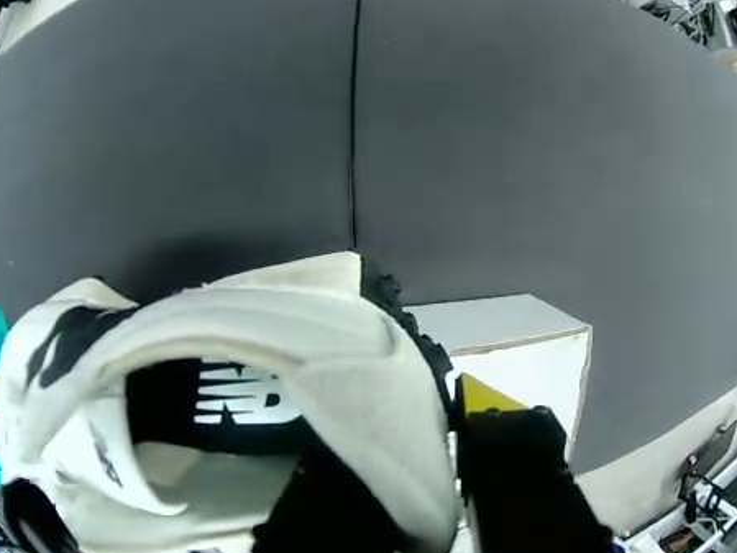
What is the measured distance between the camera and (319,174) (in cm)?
29.1

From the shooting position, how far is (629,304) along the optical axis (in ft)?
1.11

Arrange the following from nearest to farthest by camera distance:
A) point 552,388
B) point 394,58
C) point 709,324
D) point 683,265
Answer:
point 552,388 → point 394,58 → point 683,265 → point 709,324

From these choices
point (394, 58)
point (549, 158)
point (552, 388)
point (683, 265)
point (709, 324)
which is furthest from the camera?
point (709, 324)

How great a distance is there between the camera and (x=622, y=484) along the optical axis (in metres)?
1.54

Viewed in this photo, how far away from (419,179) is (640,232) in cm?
28.4

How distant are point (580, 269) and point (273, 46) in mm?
389

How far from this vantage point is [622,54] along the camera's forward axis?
0.887 ft

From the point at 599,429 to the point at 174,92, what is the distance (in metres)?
0.67

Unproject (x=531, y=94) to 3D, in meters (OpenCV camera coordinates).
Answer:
(0.156, -0.183, 0.282)

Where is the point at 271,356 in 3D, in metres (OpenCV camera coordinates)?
(-0.022, 0.018, 0.075)

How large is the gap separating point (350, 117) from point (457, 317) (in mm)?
196

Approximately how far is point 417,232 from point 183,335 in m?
0.25

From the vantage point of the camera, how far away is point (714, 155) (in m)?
0.30

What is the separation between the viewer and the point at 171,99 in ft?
0.87

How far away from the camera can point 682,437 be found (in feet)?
4.98

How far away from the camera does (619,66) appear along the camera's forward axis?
0.900 feet

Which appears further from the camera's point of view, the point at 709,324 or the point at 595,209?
the point at 709,324

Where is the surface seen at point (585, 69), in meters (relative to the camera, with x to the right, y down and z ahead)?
(0.231, -0.230, 0.276)

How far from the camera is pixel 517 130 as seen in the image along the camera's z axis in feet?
0.95

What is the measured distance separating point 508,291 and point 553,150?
0.503ft

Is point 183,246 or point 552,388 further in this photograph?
point 183,246

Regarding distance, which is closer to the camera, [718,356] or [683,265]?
[683,265]
